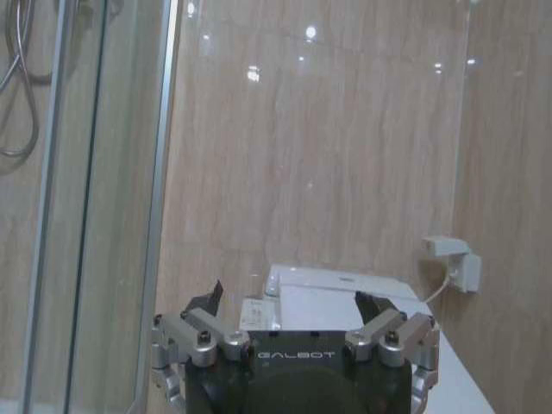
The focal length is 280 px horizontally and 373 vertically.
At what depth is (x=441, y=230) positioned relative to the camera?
979 millimetres

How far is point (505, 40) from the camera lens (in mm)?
905

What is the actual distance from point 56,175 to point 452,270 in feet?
3.67

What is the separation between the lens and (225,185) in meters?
0.94

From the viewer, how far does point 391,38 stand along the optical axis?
102.9 cm

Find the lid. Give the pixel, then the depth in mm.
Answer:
(332,309), 615 mm

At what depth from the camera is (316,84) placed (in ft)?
3.28

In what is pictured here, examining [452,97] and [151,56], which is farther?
[452,97]

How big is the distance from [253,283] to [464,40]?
1052 millimetres

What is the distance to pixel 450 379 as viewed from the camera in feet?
1.76

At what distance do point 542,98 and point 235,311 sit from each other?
3.307ft

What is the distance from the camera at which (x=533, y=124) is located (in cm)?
76.7

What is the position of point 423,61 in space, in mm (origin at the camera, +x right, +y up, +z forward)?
(555, 415, 1031)

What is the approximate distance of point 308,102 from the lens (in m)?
0.99

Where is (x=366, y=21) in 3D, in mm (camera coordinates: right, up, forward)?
(339, 523, 1028)

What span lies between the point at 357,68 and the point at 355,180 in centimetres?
31.3

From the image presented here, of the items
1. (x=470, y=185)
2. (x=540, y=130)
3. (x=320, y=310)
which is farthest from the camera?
(x=470, y=185)

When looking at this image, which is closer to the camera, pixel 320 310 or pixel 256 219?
pixel 320 310
